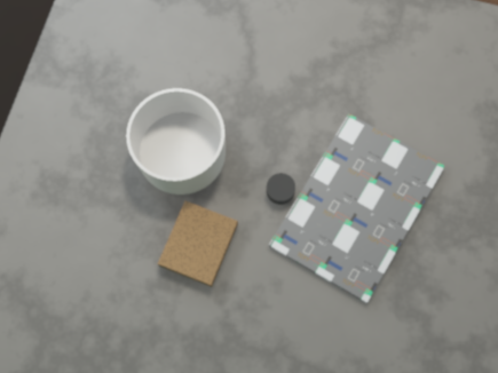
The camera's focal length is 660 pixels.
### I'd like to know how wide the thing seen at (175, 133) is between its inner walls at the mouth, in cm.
approximately 12.8 centimeters

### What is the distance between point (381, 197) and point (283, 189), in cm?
approximately 14.3 centimeters

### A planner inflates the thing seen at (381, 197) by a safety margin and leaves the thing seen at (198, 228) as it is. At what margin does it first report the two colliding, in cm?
approximately 5.3 centimeters

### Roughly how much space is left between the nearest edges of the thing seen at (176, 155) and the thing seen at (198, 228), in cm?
approximately 1.5 centimeters

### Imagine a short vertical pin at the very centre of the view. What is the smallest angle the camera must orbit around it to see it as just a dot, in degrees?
approximately 17 degrees

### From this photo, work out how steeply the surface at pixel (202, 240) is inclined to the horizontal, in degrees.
approximately 0 degrees

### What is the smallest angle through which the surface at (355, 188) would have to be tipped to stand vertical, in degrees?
approximately 90 degrees

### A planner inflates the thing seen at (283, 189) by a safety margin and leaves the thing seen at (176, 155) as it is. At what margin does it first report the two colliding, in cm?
approximately 7.1 centimeters

